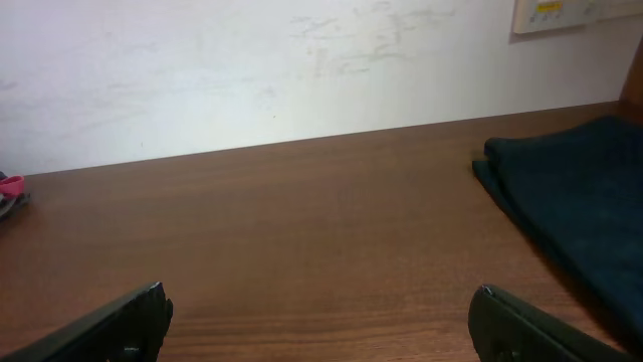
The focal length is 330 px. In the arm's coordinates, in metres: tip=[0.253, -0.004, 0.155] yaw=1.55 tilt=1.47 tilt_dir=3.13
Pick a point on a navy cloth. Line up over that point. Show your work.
Navy cloth: pixel (561, 179)
Going straight down, the gripper lands: below the picture
Offset right in the picture ≈ 0.267 m
Offset up in the picture ≈ 0.269 m
Picture right, in the arm's axes = (cos(yaw), sin(yaw)) = (cos(1.55), sin(1.55)) = (0.021, 1.000)
Picture up, in the arm's axes = (-sin(yaw), cos(yaw)) = (-1.000, 0.021)
Move = offset right × picture right + offset up × picture up = 0.267 × (0.021, 1.000) + 0.269 × (-1.000, 0.021) = (-0.263, 0.273) m
New position = tip + move = (0.253, -0.004) + (-0.263, 0.273) = (-0.010, 0.269) m
Distance to move = √((-0.263)² + 0.273²) = 0.379 m
Lined up already (within 0.02 m)? 0.379 ≥ 0.02, so no
